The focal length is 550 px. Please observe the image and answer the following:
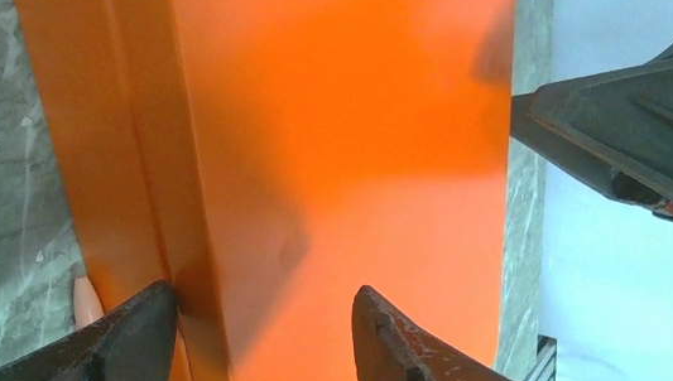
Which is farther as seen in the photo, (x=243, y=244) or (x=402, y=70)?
(x=402, y=70)

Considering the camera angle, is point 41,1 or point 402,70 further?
point 402,70

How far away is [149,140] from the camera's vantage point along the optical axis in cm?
13.2

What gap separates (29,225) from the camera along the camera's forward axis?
0.16 meters

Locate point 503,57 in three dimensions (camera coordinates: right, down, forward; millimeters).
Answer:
(75, -60, 260)

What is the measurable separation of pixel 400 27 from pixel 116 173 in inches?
4.03

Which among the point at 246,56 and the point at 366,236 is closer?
the point at 246,56

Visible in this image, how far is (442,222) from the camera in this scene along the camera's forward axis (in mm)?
234

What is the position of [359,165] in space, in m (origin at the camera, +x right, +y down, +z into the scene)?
(0.007, -0.008, 0.177)

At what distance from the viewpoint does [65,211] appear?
0.17 meters

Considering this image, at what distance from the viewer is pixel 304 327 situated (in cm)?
16.5

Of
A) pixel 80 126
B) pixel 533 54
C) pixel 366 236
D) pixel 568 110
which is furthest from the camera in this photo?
pixel 533 54

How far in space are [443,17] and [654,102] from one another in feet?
0.29

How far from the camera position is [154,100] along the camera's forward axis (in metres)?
0.13

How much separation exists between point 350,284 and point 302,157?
0.170ft

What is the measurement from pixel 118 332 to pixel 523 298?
54.4 cm

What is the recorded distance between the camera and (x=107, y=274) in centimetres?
17.0

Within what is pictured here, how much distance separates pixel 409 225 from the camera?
21.0cm

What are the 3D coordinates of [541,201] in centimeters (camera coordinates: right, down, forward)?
(21.0, 1.2, 58.6)

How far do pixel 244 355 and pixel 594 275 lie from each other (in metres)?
0.60

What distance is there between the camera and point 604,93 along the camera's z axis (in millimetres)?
221

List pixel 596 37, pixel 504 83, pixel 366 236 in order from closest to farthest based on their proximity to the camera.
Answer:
pixel 366 236, pixel 504 83, pixel 596 37

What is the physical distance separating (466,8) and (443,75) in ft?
0.10
